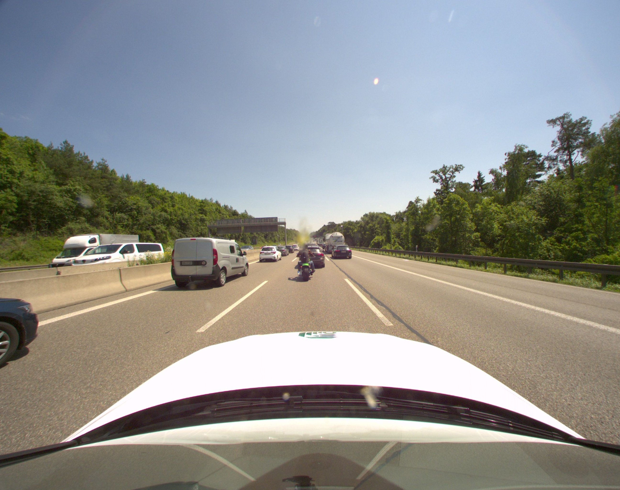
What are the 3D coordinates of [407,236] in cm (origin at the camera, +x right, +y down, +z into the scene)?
(2006, -148, 5006)

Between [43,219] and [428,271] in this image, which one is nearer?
[428,271]

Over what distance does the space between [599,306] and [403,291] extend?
4.23m

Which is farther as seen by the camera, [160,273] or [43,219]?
[43,219]

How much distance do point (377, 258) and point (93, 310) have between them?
22439mm

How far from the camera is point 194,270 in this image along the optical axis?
8360mm

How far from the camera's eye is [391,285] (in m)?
8.47

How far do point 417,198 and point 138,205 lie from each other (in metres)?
55.8

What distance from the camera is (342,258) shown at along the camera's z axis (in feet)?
83.0

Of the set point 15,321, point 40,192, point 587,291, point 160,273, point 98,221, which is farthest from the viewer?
point 98,221

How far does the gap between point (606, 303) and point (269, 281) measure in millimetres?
9957

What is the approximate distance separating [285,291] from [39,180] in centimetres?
4390

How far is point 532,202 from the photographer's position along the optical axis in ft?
93.7

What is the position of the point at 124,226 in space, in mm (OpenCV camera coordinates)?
(-38739, -3478, 47389)

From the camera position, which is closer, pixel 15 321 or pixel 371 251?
pixel 15 321

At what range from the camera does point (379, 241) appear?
66.2 meters

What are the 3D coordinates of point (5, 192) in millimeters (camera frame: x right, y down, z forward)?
(-36570, -5941, 27508)

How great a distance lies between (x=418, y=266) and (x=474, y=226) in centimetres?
2359

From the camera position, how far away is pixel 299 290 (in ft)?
25.3

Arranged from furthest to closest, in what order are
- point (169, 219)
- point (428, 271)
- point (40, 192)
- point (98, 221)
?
point (169, 219) > point (98, 221) > point (40, 192) > point (428, 271)

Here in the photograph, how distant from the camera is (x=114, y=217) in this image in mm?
43923

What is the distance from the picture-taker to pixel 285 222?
63.8 meters

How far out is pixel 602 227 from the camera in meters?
16.7
